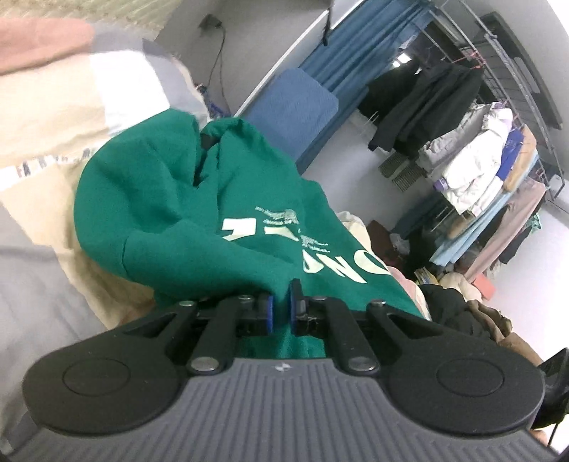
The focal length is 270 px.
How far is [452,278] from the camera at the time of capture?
2.004 m

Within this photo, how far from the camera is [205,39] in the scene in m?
1.323

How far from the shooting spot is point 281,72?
5.023 ft

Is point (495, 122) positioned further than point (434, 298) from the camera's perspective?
Yes

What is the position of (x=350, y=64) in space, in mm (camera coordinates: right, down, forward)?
(571, -1427, 2004)

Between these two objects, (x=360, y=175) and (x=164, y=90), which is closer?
(x=164, y=90)

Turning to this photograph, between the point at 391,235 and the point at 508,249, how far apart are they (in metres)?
1.127

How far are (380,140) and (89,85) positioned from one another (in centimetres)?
148.6

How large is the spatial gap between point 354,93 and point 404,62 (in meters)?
0.564

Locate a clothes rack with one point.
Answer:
(514, 66)

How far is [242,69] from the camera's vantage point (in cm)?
141.6

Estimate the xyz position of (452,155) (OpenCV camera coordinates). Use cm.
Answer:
(108.0, -45.6, 144.5)

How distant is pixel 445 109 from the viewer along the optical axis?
4.065 ft

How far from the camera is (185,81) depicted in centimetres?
67.1

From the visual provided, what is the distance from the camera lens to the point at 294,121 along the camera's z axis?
1.527m

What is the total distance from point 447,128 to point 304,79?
91.2 centimetres

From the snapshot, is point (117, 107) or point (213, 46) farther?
point (213, 46)

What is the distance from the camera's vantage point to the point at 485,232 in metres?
1.708
